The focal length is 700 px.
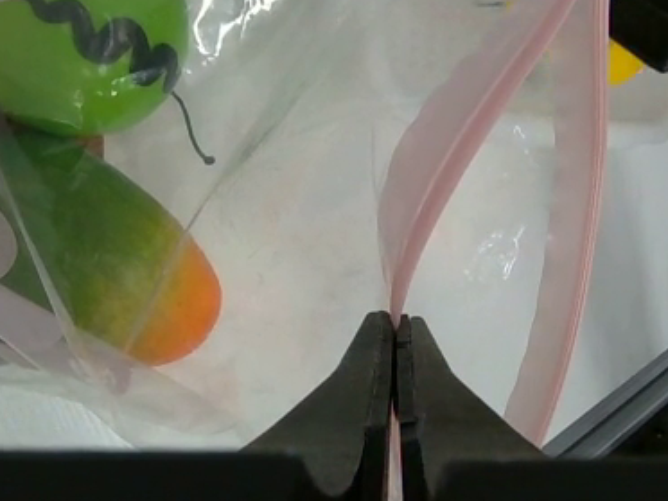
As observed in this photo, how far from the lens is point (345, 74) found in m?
0.421

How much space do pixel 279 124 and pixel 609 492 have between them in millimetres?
385

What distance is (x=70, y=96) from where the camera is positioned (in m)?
0.247

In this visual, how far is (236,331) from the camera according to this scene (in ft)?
1.318

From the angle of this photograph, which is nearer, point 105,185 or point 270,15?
point 105,185

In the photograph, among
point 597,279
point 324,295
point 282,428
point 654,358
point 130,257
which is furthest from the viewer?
point 654,358

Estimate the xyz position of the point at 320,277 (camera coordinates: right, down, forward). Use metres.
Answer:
(-0.007, 0.016, 0.426)

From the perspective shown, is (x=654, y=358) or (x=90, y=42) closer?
(x=90, y=42)

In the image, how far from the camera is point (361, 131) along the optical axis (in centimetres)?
42.9

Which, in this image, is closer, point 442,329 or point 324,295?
point 324,295

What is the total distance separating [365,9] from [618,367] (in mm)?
387

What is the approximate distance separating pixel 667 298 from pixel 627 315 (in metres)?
0.062

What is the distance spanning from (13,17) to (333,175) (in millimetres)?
212

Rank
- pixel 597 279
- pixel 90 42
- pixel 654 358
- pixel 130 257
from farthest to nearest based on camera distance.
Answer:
pixel 654 358 > pixel 597 279 > pixel 130 257 > pixel 90 42

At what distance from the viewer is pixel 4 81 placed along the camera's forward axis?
0.248m

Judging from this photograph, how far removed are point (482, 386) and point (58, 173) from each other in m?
0.354

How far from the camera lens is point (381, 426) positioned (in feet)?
0.286

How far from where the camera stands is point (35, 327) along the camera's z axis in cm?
26.3

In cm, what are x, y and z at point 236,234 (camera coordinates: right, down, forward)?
(-5.4, -0.9, 40.0)

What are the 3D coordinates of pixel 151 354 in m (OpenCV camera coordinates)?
(-0.070, 0.040, 0.279)

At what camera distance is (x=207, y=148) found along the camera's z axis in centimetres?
38.4

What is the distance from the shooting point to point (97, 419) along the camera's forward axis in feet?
1.217
